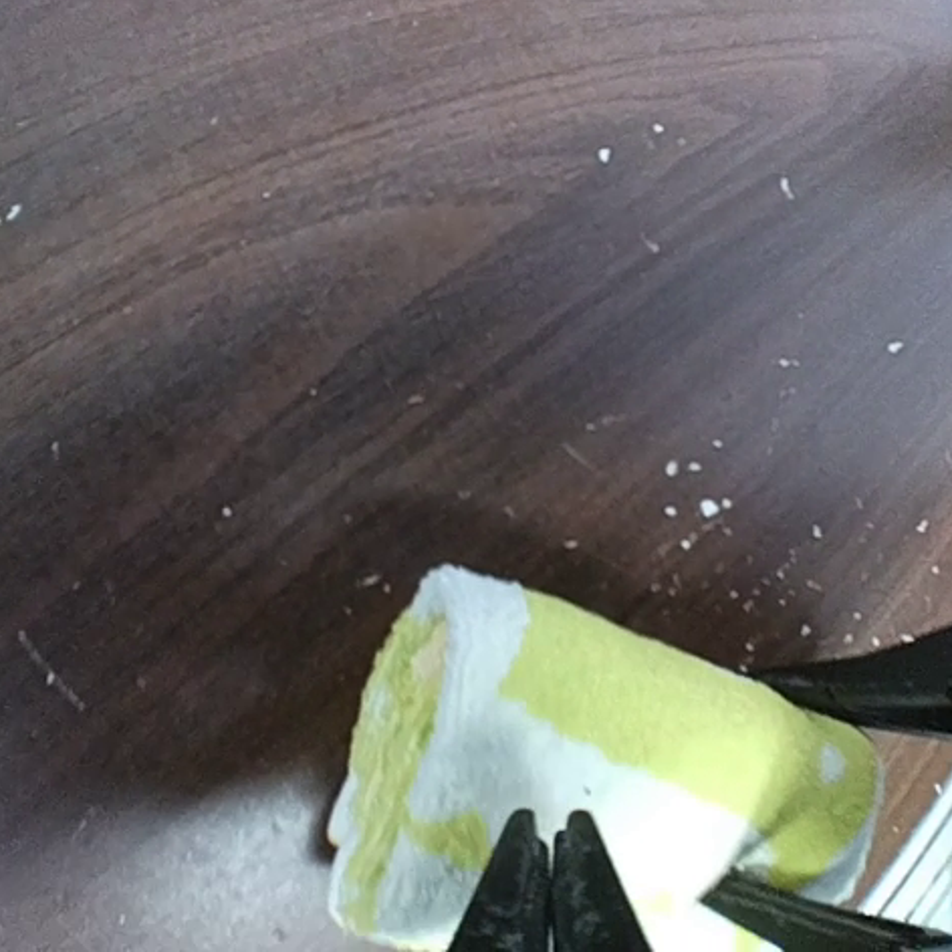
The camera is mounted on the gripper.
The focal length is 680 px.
Homework: in the wrist camera image, how far above or below the gripper axis is the lime-green towel at (507, 700) in inches? up: 0.7
